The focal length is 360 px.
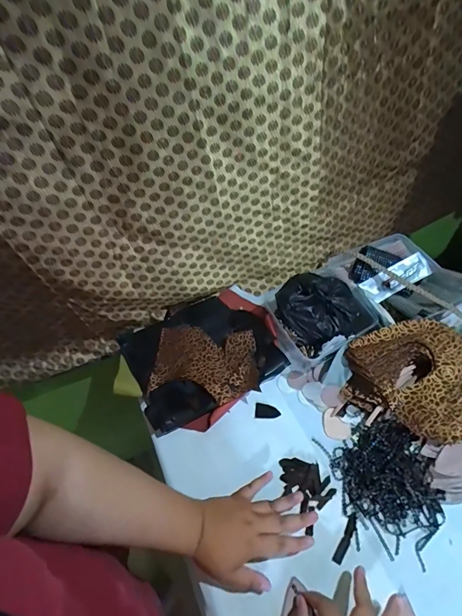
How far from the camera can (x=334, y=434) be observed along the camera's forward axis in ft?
1.914

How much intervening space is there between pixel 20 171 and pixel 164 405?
1.276 feet

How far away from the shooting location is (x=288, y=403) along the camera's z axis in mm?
621

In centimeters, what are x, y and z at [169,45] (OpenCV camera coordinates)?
(-6.7, -28.5, 38.9)

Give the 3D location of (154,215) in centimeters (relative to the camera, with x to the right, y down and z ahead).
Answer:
(-11.6, -14.1, 54.6)

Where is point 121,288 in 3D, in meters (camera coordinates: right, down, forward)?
(-0.190, -0.035, 0.620)

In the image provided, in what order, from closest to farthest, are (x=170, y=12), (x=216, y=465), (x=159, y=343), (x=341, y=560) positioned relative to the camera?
(x=170, y=12)
(x=341, y=560)
(x=216, y=465)
(x=159, y=343)

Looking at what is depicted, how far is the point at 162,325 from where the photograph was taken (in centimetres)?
70.9

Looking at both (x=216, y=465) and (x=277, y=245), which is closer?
(x=216, y=465)

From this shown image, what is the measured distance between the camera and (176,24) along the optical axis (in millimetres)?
370

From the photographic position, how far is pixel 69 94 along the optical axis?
387 millimetres

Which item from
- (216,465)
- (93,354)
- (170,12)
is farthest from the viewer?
(93,354)

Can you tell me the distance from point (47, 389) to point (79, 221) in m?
0.494

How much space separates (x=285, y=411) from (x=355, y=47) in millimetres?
542

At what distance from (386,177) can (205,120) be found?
1.328ft

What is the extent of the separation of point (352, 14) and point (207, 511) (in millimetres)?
652

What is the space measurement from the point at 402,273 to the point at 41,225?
63.6 centimetres

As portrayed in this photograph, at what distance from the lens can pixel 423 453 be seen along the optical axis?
1.725ft

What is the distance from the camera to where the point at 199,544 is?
1.480 feet

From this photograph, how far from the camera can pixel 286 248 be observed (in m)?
0.735

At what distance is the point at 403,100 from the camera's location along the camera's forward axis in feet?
1.867

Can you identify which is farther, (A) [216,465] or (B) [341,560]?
(A) [216,465]

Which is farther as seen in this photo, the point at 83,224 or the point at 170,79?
the point at 83,224
